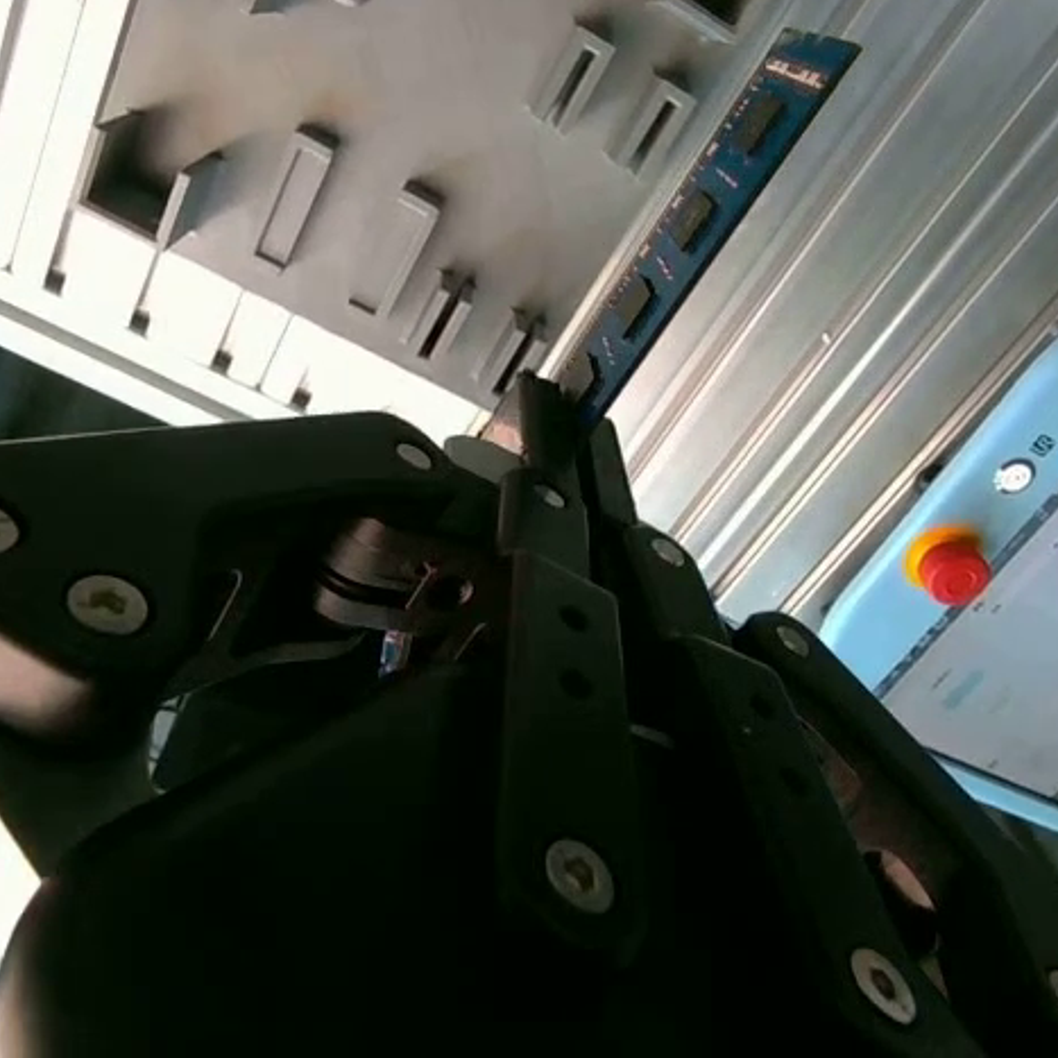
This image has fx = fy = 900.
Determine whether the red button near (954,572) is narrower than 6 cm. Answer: Yes.
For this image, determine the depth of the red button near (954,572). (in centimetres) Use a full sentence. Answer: The depth of the red button near (954,572) is 40.7 cm.
